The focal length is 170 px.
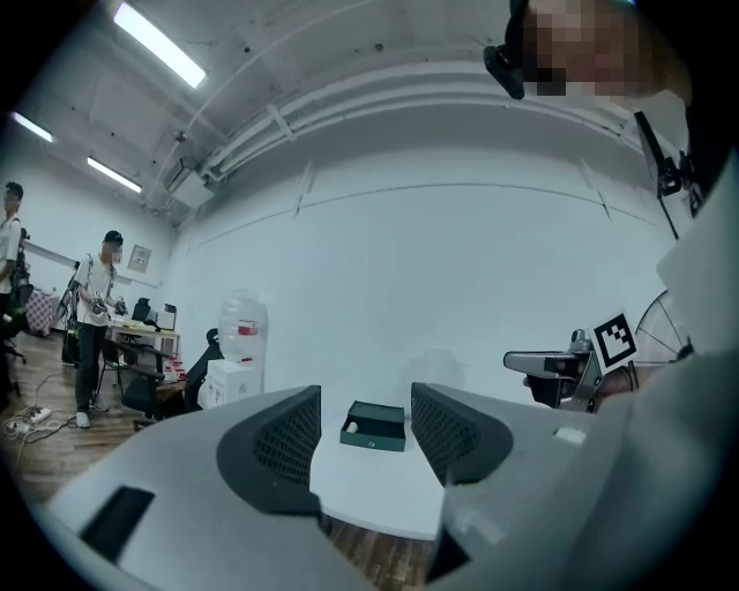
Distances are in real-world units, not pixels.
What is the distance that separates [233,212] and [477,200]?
2.883 metres

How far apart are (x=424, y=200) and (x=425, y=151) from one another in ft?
1.893

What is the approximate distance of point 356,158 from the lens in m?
1.409

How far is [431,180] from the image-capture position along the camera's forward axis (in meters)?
1.107

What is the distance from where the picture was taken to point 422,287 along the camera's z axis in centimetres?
95.3

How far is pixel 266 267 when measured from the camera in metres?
1.429

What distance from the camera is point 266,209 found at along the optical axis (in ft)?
5.485

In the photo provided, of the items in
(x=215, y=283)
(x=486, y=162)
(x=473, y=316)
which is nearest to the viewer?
(x=473, y=316)

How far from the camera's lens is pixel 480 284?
0.853 meters

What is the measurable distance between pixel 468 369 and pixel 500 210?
0.996m

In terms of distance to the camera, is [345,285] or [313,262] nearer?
[345,285]

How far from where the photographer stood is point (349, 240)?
1.194 m

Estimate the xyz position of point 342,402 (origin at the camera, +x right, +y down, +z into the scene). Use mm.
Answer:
(-159, 633, 924)

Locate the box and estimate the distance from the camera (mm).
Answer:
[374,425], 680 mm

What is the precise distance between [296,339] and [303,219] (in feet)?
3.360

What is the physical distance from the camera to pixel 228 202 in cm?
217.0

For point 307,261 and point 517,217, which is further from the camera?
point 307,261

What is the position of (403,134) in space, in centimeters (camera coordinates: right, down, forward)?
(33.1, -156.5, 132.4)
